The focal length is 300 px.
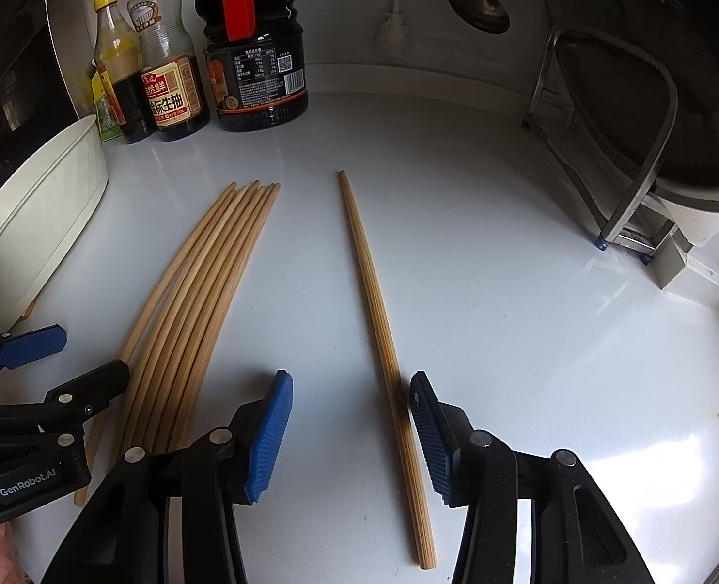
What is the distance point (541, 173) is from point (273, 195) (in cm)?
24.7

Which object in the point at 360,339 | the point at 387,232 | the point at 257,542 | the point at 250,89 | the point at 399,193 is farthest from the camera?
the point at 250,89

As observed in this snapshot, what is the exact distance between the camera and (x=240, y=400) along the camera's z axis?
11.8 centimetres

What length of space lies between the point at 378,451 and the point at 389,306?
70 millimetres

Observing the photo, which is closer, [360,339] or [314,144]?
[360,339]

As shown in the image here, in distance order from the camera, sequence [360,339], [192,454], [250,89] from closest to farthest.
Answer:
[192,454]
[360,339]
[250,89]

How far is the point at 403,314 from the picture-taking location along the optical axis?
0.478 ft

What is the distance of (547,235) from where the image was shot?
0.610 ft

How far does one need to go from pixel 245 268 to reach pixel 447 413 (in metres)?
0.129

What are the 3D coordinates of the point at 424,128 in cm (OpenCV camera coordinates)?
(6.6, -16.7, 26.6)

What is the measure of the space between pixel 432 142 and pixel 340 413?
0.243 meters

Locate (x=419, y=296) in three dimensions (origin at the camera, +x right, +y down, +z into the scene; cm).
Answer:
(3.1, 0.2, 15.2)

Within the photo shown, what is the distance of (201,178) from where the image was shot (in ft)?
0.704

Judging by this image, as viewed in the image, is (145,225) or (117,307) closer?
(117,307)

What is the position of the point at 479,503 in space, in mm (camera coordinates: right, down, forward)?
(28, 47, 50)

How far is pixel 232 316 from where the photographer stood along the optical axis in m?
0.142

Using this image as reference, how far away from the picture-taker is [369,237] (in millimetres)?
174

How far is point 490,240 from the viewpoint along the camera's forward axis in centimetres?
17.8

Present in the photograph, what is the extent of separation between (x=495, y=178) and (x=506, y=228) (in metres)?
0.065

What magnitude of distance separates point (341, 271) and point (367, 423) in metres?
0.080

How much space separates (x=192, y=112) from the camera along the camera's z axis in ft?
0.825

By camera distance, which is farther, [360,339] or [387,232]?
[387,232]

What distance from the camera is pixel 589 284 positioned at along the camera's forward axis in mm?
163
